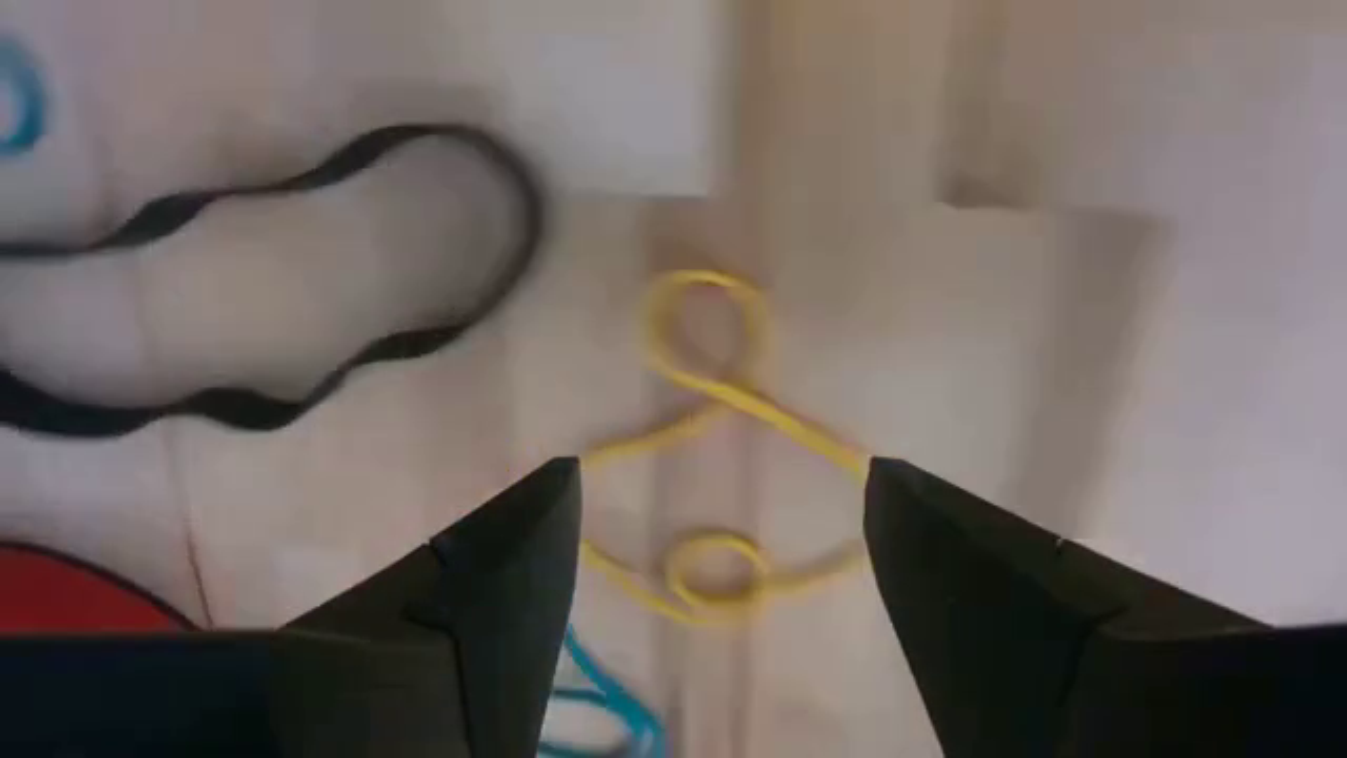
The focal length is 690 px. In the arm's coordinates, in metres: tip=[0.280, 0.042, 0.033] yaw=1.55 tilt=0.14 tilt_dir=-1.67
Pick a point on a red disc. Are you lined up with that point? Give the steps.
Red disc: pixel (64, 596)
Spot straight below the gripper: (747, 397)
Offset right in the picture ≈ -0.181 m
Offset up in the picture ≈ -0.063 m
Picture right, in the arm's axes = (cos(yaw), sin(yaw)) = (cos(1.55), sin(1.55)) = (0.021, 1.000)
Picture up, in the arm's axes = (-sin(yaw), cos(yaw)) = (-1.000, 0.021)
Move = offset right · picture right + offset up · picture up = -0.181 · (0.021, 1.000) + (-0.063) · (-1.000, 0.021) = (0.059, -0.182) m
New position = tip + move = (0.280, 0.042) + (0.059, -0.182) = (0.339, -0.140) m
Length of the move = √(0.059² + (-0.182)²) = 0.191 m
Lined up (within 0.02 m)? 0.191 ≥ 0.02, so no
